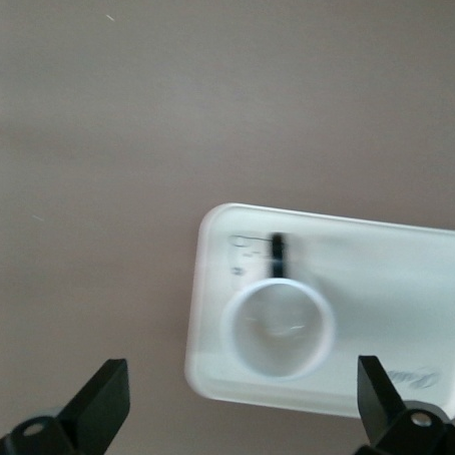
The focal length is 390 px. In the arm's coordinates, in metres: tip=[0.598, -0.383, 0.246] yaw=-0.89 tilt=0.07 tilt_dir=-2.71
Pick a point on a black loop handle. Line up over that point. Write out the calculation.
Black loop handle: at (278, 258)
Going straight down, the gripper lands at: (264, 241)
Gap right in the image ≈ 0.014 m
Gap up in the image ≈ -0.018 m
Image right, in the arm's axes = (cos(yaw), sin(yaw)) = (cos(-0.89), sin(-0.89)) = (0.629, -0.777)
Image up, in the arm's axes = (-sin(yaw), cos(yaw)) = (0.777, 0.629)
Move = gap right · image right + gap up · image up = 0.014 · (0.629, -0.777) + (-0.018) · (0.777, 0.629) = (-0.005, -0.022) m
New position = tip + move = (0.598, -0.383) + (-0.005, -0.022) = (0.593, -0.405) m
Length of the move = √((-0.005)² + (-0.022)²) = 0.023 m
Lined up to begin with (within 0.02 m)? 0.023 ≥ 0.02, so no
